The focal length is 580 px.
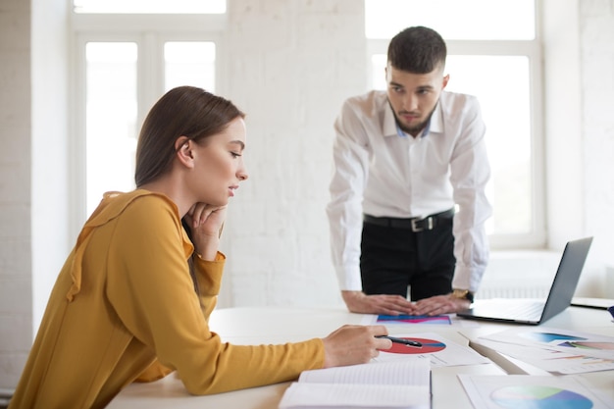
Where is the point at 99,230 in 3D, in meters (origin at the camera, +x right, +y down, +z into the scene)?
(-0.36, 0.05, 1.00)

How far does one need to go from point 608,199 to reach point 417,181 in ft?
4.90

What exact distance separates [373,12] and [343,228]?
1.76 meters

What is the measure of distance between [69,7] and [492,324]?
2.71 meters

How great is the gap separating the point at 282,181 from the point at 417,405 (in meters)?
2.17

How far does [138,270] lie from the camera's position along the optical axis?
95cm

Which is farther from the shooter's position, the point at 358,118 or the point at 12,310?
the point at 12,310

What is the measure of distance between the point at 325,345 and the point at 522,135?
8.74ft

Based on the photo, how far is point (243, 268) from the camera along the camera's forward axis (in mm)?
2938

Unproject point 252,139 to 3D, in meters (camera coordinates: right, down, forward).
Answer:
(-0.27, -0.33, 2.94)

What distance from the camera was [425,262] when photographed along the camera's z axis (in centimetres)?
203

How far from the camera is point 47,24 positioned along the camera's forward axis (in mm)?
2818

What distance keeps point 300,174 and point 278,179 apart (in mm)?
118

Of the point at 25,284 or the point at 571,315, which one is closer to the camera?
the point at 571,315

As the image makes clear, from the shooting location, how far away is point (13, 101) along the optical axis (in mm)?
2633

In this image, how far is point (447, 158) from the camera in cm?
205

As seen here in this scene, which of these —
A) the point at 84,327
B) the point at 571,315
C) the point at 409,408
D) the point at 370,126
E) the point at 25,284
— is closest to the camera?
the point at 409,408

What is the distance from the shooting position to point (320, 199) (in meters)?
2.95

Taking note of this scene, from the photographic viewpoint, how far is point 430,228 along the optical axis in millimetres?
2049

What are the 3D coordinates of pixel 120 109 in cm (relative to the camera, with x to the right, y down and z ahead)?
(-101, -51, 314)

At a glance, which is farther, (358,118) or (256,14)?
(256,14)

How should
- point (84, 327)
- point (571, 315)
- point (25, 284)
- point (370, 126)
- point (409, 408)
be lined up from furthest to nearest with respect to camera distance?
point (25, 284), point (370, 126), point (571, 315), point (84, 327), point (409, 408)

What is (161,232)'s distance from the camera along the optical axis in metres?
0.97
